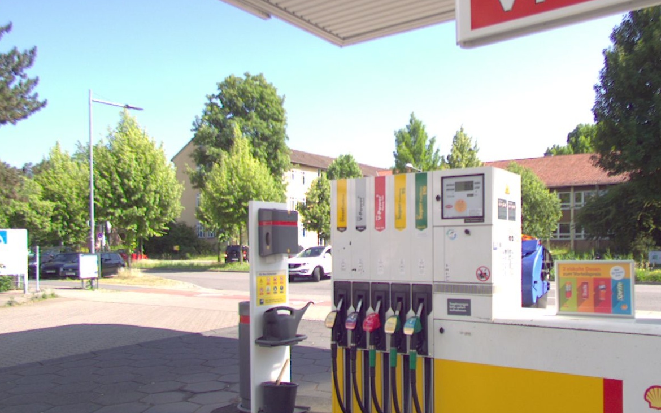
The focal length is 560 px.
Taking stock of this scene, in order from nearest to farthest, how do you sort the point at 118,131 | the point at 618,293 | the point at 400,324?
the point at 618,293 < the point at 400,324 < the point at 118,131

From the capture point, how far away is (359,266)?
12.6 feet

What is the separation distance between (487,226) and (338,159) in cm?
6667

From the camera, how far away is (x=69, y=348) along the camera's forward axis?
8994 millimetres

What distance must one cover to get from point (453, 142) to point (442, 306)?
1310 inches

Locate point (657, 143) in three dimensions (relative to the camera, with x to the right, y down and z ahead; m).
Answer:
(19.88, -3.73, 33.16)

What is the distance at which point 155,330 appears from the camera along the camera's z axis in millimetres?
10700

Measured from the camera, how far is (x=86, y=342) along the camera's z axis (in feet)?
31.3

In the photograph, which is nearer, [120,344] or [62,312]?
[120,344]

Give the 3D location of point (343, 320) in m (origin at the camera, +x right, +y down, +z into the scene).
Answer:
(0.26, 2.15, 10.85)

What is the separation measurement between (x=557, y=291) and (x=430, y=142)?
56.1 meters

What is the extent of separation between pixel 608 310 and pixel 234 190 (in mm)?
32681

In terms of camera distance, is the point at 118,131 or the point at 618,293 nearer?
the point at 618,293

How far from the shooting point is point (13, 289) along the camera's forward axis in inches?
750

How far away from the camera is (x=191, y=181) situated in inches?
2487

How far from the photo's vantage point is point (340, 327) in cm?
1044

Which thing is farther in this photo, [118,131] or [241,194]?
[241,194]

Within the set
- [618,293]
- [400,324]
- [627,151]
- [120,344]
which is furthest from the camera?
[627,151]

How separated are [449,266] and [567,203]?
7619cm

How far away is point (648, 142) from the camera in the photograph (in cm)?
3285

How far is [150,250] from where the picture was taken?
6810cm

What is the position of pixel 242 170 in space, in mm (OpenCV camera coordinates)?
(-5469, -2135, 36234)

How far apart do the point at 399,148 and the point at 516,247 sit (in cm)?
5412
